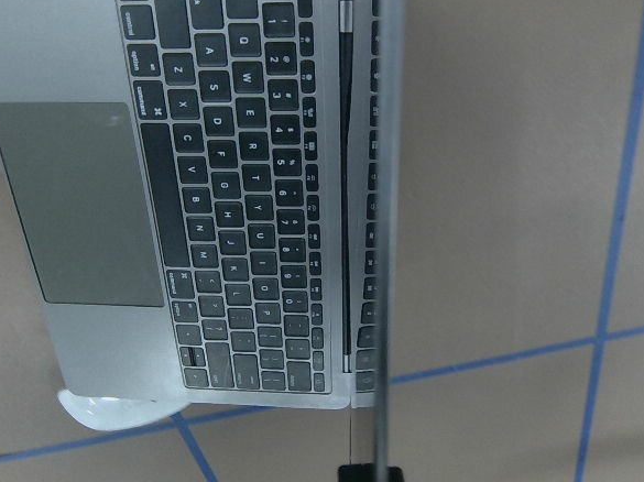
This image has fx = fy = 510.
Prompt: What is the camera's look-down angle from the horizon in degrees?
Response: 57

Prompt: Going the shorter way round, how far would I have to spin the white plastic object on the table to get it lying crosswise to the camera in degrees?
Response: 3

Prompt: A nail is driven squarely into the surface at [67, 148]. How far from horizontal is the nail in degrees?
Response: 79

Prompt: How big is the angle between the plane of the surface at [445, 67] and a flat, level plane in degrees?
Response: 0

